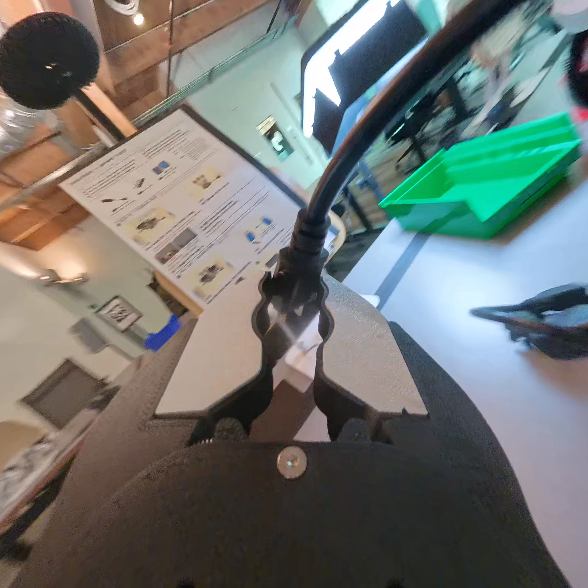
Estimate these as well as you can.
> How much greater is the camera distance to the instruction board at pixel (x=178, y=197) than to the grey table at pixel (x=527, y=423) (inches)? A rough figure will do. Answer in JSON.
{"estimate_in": 9}
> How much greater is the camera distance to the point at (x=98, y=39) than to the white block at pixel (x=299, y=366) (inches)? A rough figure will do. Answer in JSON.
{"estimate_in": 41}
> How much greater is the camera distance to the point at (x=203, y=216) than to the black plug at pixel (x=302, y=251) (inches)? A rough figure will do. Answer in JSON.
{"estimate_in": 14}
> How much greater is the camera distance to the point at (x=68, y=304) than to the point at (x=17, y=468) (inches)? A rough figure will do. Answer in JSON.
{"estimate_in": 94}
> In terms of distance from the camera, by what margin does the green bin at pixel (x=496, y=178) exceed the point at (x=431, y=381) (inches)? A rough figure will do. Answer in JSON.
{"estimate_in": 20}
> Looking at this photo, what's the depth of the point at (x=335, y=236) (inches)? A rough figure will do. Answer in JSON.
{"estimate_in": 20}
